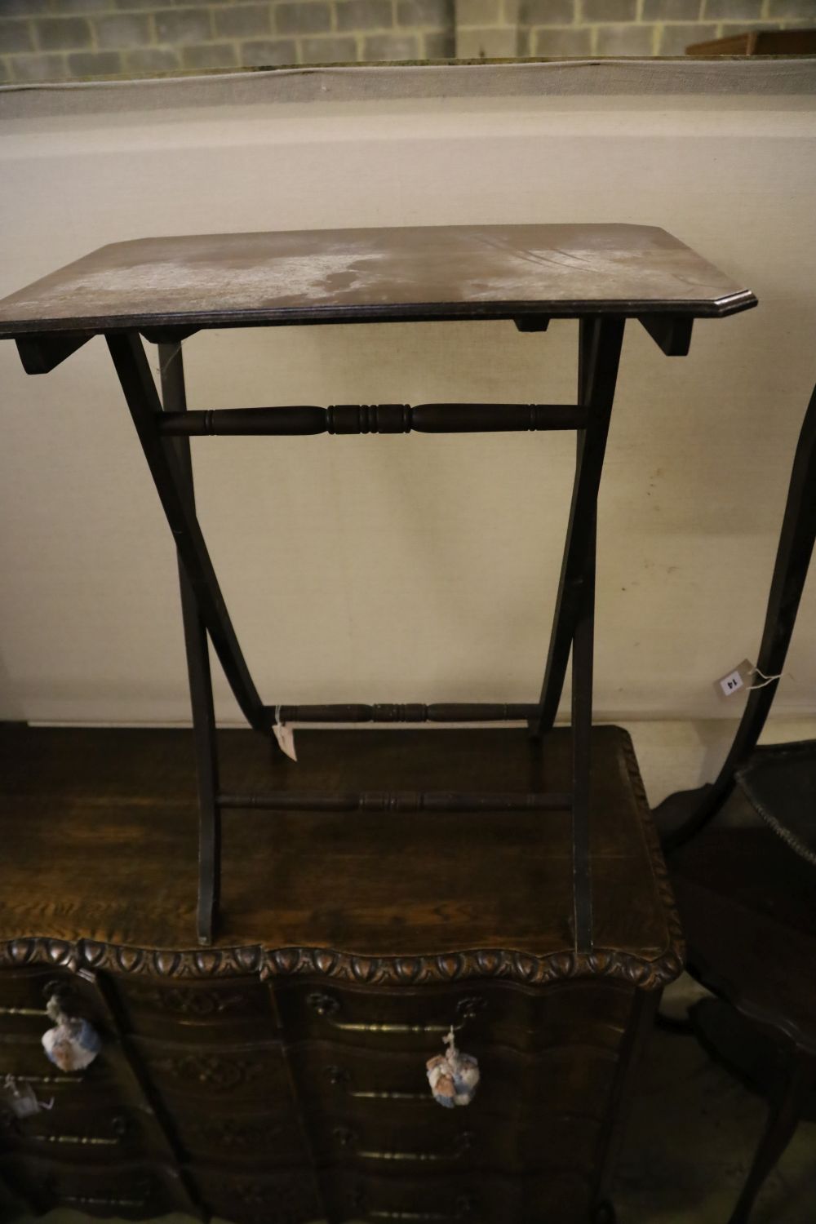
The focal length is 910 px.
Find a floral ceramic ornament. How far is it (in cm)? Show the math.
Position in the image: (453, 1075)
Opposite edges: (450, 1030), (453, 1108)
Apparent size = sqrt((453 - 450)^2 + (1108 - 1030)^2) = 78 px
True size: about 8.9 cm
Depth = focal length * true size / apparent size = 910 * 8.9 / 78 = 103.8 cm
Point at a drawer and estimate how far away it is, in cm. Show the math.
Position in the image: (459, 1011)
Opposite edges: (281, 1013), (630, 1013)
Apparent size = 630 - 281 = 349 px
True size: about 39.6 cm
Depth = focal length * true size / apparent size = 910 * 39.6 / 349 = 103.3 cm
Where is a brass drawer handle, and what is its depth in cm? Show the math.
Position in the image: (345, 1026)
Opposite edges: (312, 1010), (476, 1015)
Apparent size = sqrt((476 - 312)^2 + (1015 - 1010)^2) = 164 px
True size: about 18.5 cm
Depth = focal length * true size / apparent size = 910 * 18.5 / 164 = 102.7 cm
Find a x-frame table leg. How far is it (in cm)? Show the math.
Position in the image: (580, 597)
Opposite edges: (575, 945), (595, 318)
Apparent size = sqrt((595 - 575)^2 + (945 - 318)^2) = 627 px
True size: about 66.1 cm
Depth = focal length * true size / apparent size = 910 * 66.1 / 627 = 95.9 cm
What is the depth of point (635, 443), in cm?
116.8
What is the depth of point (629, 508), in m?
1.220
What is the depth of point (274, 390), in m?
1.140
